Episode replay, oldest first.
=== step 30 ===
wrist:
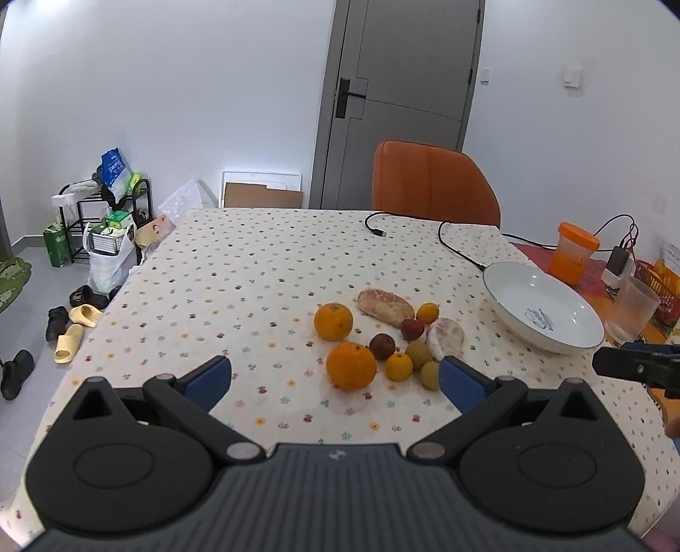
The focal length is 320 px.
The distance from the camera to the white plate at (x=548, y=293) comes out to 43.2 cm.
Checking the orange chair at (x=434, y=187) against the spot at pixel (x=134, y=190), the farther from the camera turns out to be the spot at pixel (x=134, y=190).
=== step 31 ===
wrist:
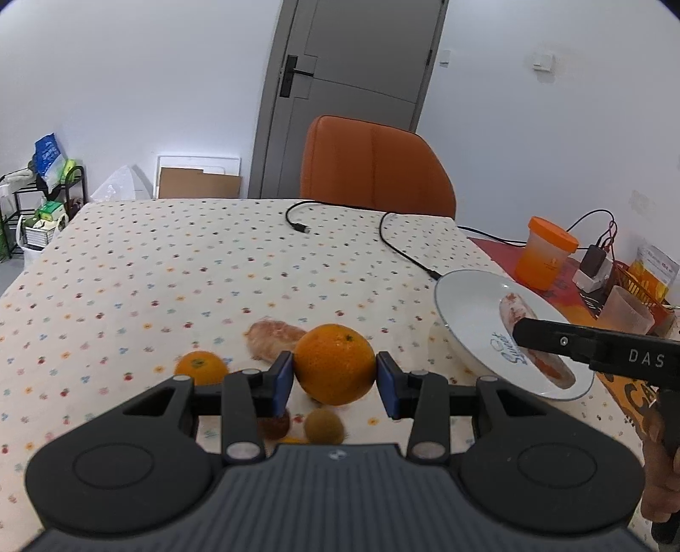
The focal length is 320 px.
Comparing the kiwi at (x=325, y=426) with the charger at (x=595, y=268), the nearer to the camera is the kiwi.
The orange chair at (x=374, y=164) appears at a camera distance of 72.6 cm.
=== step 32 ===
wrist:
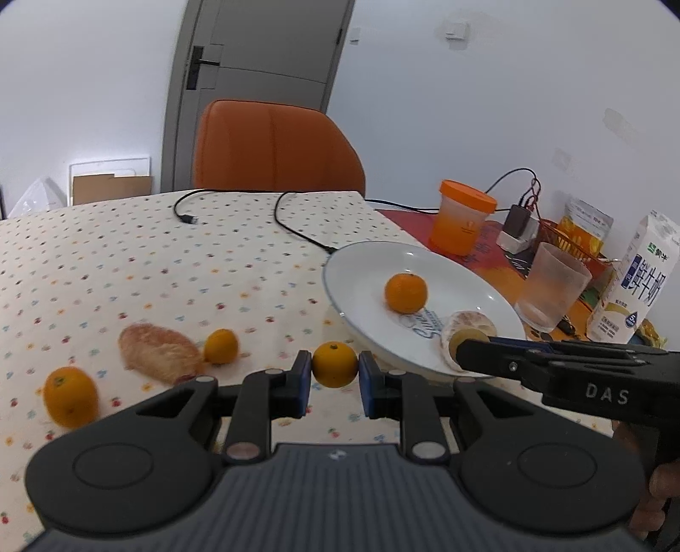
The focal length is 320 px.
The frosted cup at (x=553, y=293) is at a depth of 33.1 cm.
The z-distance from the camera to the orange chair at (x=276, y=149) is 67.8 cm.
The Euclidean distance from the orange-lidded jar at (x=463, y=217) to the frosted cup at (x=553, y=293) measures 19.6 cm.
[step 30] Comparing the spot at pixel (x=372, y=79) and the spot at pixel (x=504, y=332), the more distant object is the spot at pixel (x=372, y=79).
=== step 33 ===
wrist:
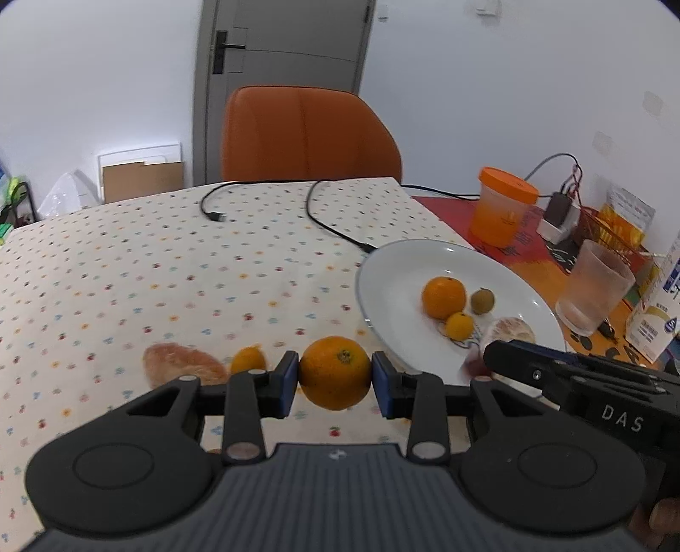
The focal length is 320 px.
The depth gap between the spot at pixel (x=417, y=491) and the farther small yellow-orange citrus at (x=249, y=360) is 15.7 cm.
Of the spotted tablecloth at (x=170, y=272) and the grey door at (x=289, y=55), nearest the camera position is the spotted tablecloth.
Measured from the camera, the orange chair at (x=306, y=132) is 64.7 cm away.
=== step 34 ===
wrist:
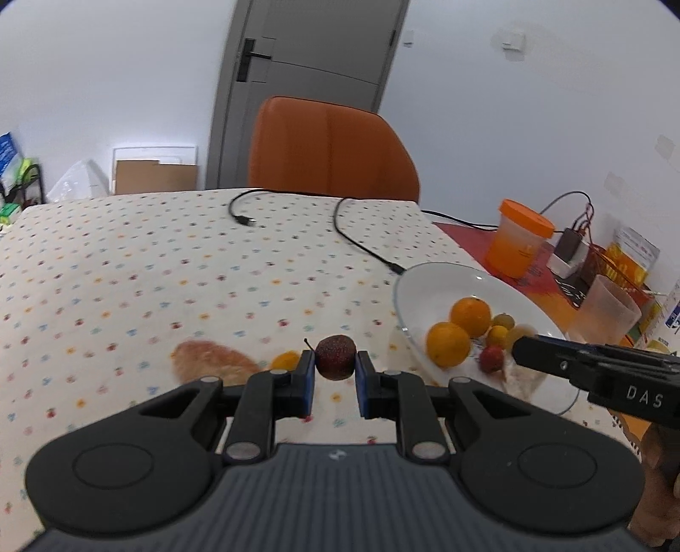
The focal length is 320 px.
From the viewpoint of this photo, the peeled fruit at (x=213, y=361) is 19.0 cm away.
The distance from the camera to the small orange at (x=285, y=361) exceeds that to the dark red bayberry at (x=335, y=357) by 6.6 cm.
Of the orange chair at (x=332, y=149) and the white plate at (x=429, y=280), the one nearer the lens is the white plate.
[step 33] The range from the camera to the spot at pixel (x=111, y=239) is 31.4 cm.
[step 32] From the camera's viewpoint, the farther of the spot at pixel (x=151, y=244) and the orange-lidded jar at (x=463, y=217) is the orange-lidded jar at (x=463, y=217).
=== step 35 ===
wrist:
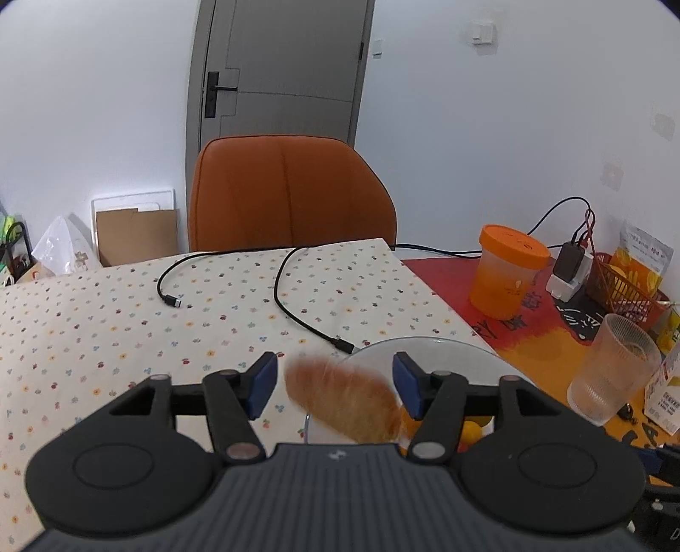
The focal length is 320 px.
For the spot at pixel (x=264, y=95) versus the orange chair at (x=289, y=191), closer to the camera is the orange chair at (x=289, y=191).
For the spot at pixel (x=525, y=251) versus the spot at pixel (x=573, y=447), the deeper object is the spot at pixel (x=525, y=251).
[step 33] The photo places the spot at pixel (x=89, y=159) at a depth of 115.2 cm.
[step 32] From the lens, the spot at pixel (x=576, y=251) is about 56.0 cm away.
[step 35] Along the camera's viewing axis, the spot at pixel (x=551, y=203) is 68.8 cm out.
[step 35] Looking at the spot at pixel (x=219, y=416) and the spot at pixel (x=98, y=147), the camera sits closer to the spot at pixel (x=219, y=416).
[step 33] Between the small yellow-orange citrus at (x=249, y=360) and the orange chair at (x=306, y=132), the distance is 59.0 cm.
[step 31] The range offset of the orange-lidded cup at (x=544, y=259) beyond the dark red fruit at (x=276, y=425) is 27.8 cm.
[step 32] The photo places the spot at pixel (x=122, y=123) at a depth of 113.9 cm.
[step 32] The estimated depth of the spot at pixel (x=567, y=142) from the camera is 62.6 cm.
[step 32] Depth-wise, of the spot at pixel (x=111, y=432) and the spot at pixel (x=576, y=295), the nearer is the spot at pixel (x=111, y=432).
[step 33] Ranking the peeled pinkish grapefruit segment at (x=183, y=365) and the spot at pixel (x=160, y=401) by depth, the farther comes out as the peeled pinkish grapefruit segment at (x=183, y=365).
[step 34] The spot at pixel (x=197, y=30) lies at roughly 102.2 cm from the camera.
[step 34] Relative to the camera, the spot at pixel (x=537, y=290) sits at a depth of 45.8 cm.
